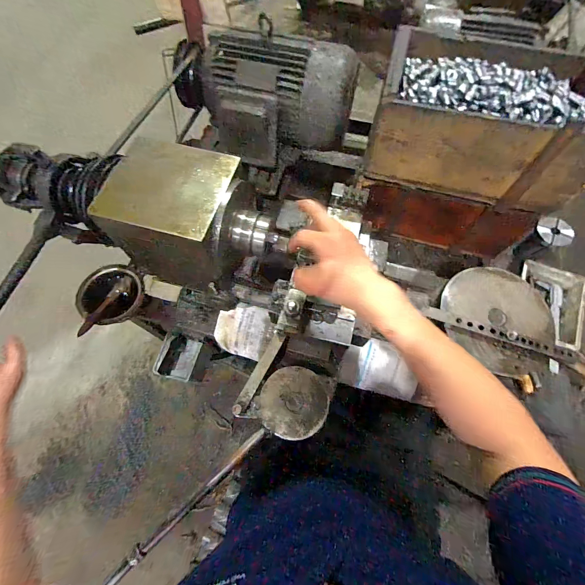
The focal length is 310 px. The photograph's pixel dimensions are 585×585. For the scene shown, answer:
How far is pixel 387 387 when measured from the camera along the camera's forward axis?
60.2 centimetres

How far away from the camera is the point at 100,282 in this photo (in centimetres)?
64.3

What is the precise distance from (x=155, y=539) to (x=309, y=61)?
0.804m

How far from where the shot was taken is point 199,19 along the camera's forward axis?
74.7 cm

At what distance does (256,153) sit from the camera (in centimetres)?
65.9

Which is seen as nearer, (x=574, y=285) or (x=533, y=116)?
(x=533, y=116)

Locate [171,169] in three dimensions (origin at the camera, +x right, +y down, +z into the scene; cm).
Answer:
(-24.1, -24.6, 60.7)

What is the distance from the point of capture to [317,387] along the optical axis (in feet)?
1.472

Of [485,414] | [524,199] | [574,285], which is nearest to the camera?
[485,414]

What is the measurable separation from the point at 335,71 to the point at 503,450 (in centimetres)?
64.6

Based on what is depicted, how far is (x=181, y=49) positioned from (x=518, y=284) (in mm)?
806

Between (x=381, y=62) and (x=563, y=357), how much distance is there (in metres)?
1.004

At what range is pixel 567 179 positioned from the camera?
0.503 m

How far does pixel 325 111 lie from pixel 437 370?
52.8 centimetres

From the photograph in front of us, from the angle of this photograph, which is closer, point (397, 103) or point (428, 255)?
point (397, 103)

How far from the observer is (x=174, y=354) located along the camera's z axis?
0.679 metres

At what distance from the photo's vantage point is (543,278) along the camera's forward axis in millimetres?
674

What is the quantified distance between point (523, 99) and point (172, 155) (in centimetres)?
60.4

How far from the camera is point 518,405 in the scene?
0.305m

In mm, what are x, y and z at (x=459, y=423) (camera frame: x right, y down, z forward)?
(171, 134, 312)

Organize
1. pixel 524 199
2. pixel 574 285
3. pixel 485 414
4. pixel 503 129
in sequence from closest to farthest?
pixel 485 414 < pixel 503 129 < pixel 524 199 < pixel 574 285

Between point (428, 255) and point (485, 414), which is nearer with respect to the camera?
point (485, 414)

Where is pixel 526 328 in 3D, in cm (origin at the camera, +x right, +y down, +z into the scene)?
(39.0, 6.0, 50.8)
